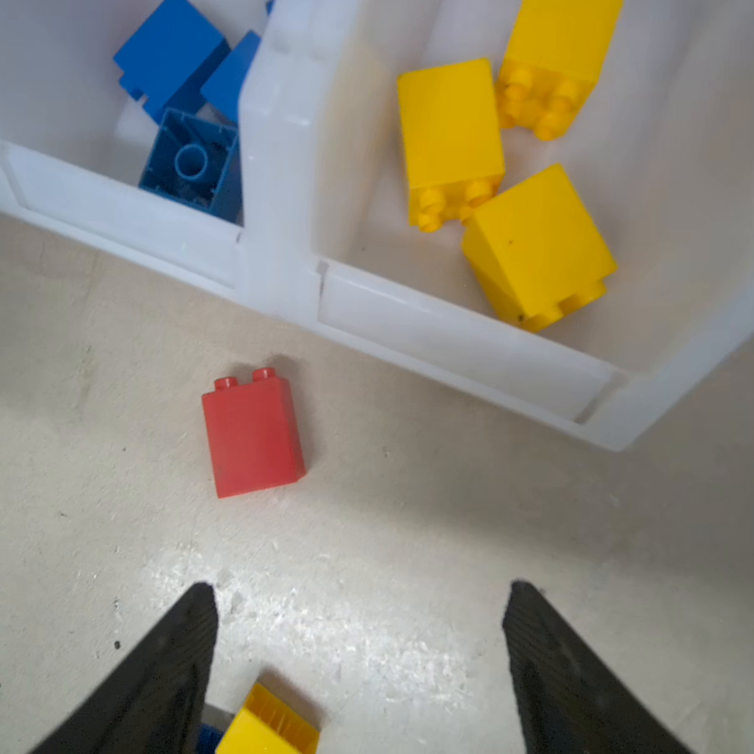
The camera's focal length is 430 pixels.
Input: Approaching the blue brick at (224,85) to sweep it over to the yellow brick at (445,98): come at it from the right or left, in camera terms? Return JSON.
Output: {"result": "left"}
Input: For an observer opposite the camera and looking at it, does the blue lego at (173,53) appear to the left of the yellow brick at (445,98)? Return JSON.
Output: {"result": "no"}
